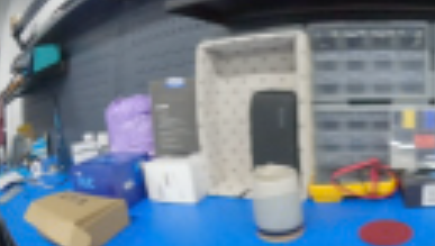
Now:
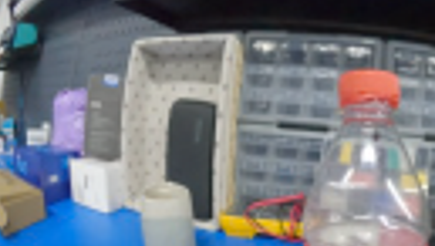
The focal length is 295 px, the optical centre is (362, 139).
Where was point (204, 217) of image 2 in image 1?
hidden
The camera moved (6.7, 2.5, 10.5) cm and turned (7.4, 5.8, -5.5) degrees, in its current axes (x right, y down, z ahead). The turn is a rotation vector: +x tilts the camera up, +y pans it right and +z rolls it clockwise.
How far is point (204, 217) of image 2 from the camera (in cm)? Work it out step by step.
In image 1: hidden, so can't triangulate
Estimated depth ≈ 46.7 cm
